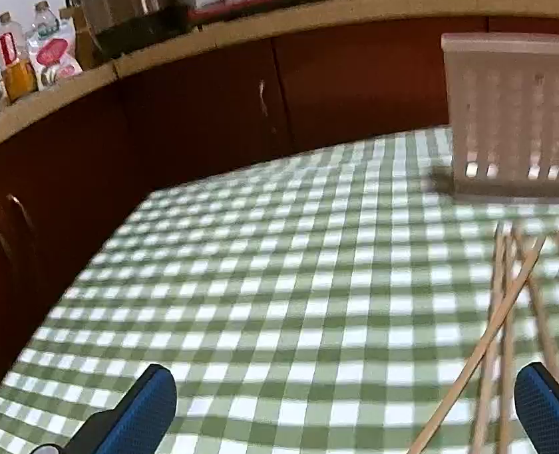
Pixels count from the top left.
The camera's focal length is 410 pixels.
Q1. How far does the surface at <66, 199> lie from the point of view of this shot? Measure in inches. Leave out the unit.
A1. 26.6

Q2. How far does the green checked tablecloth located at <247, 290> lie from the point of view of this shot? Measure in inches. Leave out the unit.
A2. 12.4

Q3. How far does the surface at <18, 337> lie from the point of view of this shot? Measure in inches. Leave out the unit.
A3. 21.0

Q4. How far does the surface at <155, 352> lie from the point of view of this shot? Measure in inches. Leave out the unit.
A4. 11.0

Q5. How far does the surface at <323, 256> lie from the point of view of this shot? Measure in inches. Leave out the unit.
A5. 13.0

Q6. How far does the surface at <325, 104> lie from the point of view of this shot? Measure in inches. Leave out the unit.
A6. 28.0

